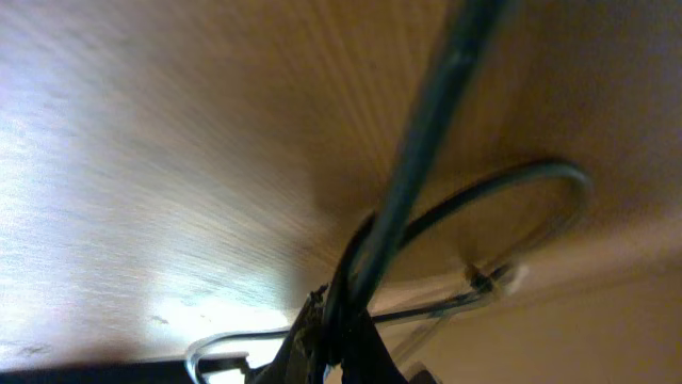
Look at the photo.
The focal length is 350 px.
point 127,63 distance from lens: 4.1 cm
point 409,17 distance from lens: 4.4 cm
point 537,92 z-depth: 6.4 cm
